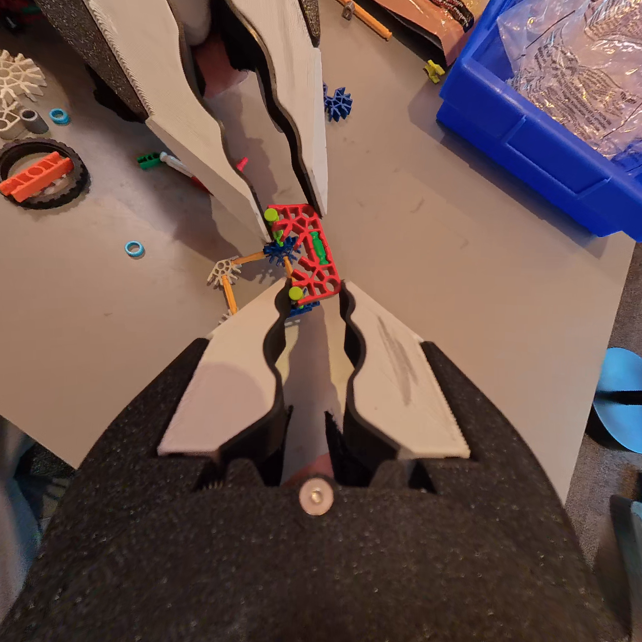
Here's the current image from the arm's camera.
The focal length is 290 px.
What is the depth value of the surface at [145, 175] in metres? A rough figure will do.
Close to 0.18 meters.
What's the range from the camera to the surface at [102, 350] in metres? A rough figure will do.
Roughly 0.15 meters from the viewpoint.
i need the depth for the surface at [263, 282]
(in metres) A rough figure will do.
The depth is 0.18 meters.
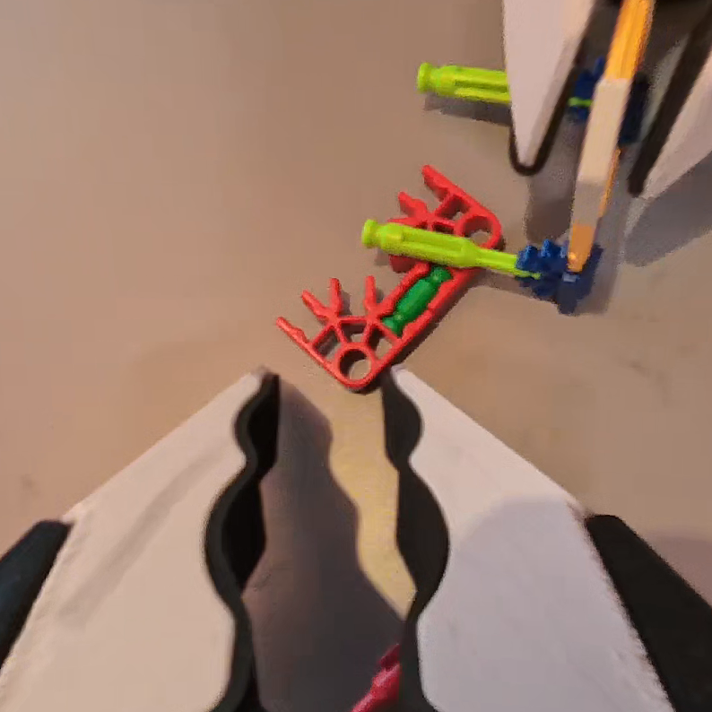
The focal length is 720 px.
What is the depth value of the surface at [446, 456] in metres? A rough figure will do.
Close to 0.11 meters.
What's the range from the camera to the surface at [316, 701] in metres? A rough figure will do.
Roughly 0.14 meters from the viewpoint.
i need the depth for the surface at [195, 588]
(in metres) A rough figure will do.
The depth is 0.08 meters.
